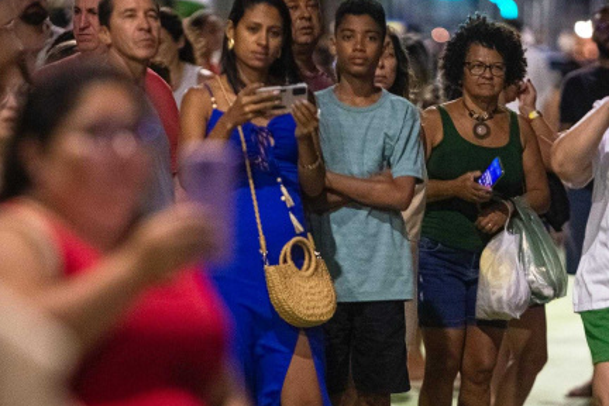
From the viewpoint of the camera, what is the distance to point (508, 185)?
16799mm

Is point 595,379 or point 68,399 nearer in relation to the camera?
point 68,399

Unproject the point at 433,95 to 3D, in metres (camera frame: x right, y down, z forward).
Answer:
(0.72, -0.60, 20.70)

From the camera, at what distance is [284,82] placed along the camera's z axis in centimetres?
1445

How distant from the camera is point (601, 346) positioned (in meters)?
14.0

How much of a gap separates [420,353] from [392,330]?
9364mm

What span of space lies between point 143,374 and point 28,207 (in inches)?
15.5

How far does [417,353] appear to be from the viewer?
2238cm

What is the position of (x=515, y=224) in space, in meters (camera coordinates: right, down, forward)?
(0.96, 0.10, 16.92)

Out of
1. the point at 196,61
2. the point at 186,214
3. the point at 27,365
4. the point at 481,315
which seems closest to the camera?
the point at 27,365

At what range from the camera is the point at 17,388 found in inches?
199

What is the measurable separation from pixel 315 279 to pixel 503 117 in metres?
3.25

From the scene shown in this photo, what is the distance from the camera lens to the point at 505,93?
59.5 feet

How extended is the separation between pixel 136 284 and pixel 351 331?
29.7ft

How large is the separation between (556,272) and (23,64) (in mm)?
6750

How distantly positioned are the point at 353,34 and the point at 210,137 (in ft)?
6.47

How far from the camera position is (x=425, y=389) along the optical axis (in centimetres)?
1683

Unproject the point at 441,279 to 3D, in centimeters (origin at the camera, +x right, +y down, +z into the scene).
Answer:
(62, 35, 1667)

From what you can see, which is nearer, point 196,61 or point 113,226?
point 113,226

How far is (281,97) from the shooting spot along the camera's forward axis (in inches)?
528

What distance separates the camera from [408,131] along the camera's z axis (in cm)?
1504

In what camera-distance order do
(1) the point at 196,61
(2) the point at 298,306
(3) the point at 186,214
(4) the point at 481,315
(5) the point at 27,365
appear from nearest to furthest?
(5) the point at 27,365
(3) the point at 186,214
(2) the point at 298,306
(4) the point at 481,315
(1) the point at 196,61

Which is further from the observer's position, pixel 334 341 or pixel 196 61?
pixel 196 61
